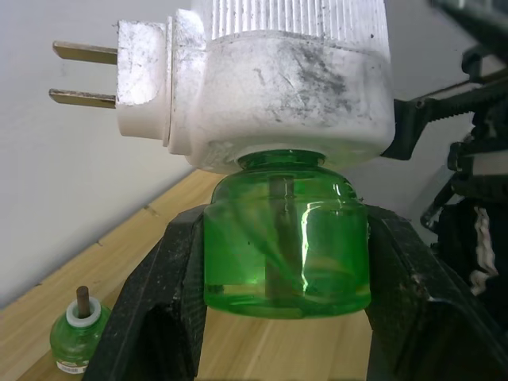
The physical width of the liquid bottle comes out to 4.1cm.
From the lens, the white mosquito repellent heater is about 6.5cm away.
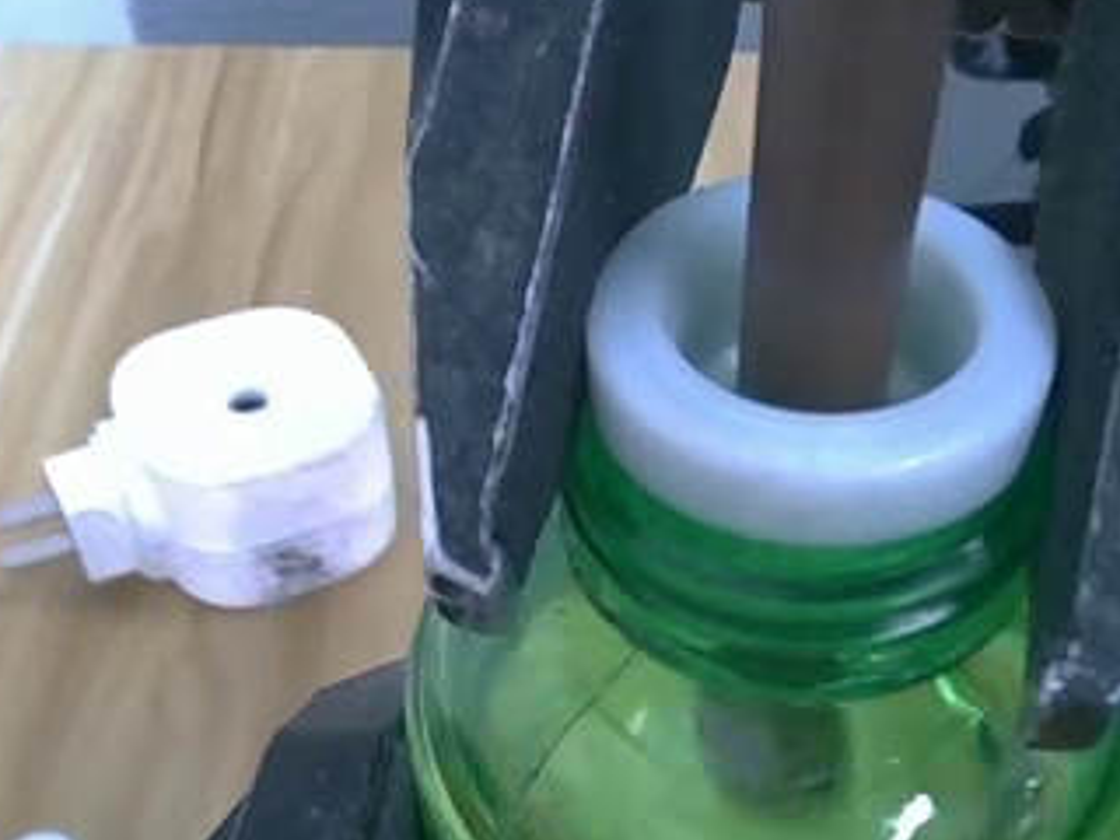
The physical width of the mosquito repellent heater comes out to 7.2cm.
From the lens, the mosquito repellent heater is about 28.3cm away.
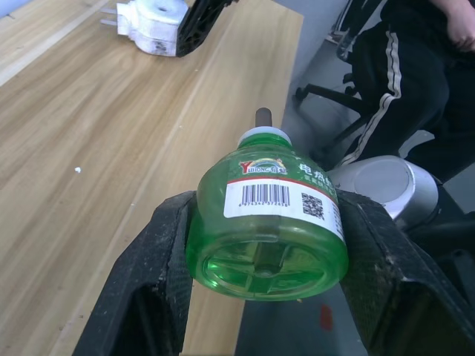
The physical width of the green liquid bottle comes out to 4.7cm.
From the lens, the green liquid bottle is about 6.5cm away.
